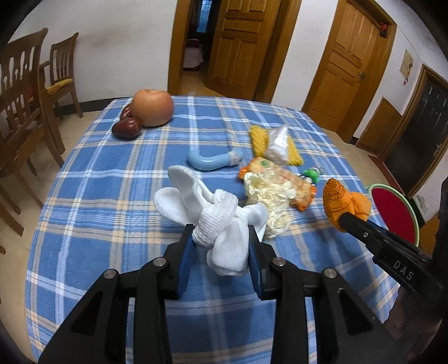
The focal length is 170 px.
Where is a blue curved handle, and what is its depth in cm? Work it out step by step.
Position in the image: (213, 161)
Opposite edges: (186, 159), (241, 161)
Size in pixels = √((241 − 186)² + (161 − 159)²) = 55 px
Actual size ≈ 7.1 cm
Distance = focal length × actual size ÷ size in pixels = 170 × 7.1 ÷ 55 = 21.9 cm
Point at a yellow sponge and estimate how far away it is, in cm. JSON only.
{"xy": [259, 140], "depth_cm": 26.2}
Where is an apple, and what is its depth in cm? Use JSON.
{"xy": [153, 107], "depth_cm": 23.4}
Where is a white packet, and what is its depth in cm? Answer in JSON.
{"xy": [279, 145], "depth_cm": 22.7}
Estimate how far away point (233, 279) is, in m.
0.136
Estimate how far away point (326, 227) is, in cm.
19.0
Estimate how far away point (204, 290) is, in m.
0.126
